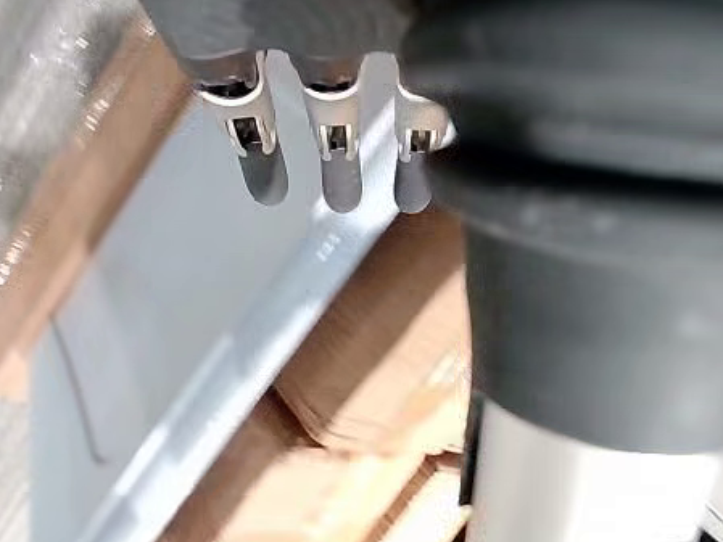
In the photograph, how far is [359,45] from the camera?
0.273 ft

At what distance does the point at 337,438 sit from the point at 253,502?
2.27 inches

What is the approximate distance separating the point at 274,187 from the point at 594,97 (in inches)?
4.89

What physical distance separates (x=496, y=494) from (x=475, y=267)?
3.3cm

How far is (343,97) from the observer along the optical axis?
0.393 ft

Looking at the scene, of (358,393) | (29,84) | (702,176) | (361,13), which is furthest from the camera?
(29,84)

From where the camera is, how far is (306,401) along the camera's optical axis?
27.0 cm

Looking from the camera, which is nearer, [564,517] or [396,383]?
[564,517]

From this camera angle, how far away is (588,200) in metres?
0.049

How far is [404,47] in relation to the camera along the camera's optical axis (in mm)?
64

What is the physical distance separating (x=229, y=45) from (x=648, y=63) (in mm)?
70

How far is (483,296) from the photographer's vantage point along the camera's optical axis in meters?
0.064

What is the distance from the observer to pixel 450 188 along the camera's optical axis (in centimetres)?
6.0

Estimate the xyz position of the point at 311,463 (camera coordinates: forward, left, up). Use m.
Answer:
(0.283, 0.029, -0.114)

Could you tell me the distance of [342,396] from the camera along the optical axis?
26.1 cm

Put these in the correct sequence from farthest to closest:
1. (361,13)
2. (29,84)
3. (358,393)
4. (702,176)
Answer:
(29,84), (358,393), (361,13), (702,176)

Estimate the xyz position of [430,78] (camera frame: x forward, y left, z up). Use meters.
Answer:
(0.061, -0.009, 0.024)

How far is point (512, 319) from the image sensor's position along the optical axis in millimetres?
60

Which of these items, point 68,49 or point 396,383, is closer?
point 396,383

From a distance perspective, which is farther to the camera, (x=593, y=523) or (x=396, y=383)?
(x=396, y=383)

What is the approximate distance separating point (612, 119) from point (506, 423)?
0.040 meters

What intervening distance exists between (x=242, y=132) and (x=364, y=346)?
0.156 m

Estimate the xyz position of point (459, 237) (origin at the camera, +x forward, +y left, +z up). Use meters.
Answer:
(0.256, -0.052, 0.018)
